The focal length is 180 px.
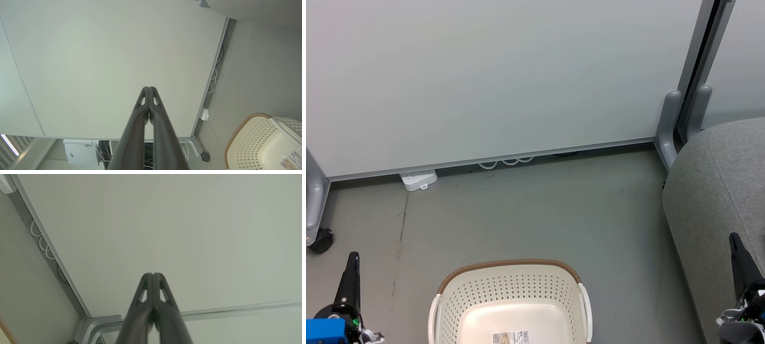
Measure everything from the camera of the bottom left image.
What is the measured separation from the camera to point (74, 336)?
86.2 cm

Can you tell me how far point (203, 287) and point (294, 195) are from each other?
463mm

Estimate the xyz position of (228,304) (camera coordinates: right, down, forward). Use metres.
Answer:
(0.368, 0.218, 0.832)

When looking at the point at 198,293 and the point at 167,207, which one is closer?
the point at 167,207

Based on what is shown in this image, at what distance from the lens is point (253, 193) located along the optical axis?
567mm

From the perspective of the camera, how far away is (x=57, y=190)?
589 mm

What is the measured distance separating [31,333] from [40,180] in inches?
20.28

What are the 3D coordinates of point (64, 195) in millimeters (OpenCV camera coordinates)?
(-281, -206, 596)

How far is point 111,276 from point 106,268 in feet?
0.14

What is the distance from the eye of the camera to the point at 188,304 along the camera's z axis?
0.84 meters

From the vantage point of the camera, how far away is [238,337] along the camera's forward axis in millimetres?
939

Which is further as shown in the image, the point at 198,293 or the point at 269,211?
the point at 198,293

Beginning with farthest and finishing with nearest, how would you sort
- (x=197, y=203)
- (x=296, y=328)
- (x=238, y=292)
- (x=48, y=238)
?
(x=296, y=328), (x=238, y=292), (x=48, y=238), (x=197, y=203)

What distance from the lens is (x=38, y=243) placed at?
729mm

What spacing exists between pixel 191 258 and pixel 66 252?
1.595ft

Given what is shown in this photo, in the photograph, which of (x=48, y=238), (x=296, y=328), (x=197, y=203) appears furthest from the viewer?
(x=296, y=328)

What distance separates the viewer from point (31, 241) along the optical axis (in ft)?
2.29

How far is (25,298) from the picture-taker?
628 mm

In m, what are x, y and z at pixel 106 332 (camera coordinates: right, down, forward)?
(-0.243, 0.401, 0.969)

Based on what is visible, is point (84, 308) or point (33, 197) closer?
point (33, 197)

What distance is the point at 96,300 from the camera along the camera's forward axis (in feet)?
2.78

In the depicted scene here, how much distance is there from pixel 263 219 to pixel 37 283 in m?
0.86

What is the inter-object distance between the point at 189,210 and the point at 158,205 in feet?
0.34
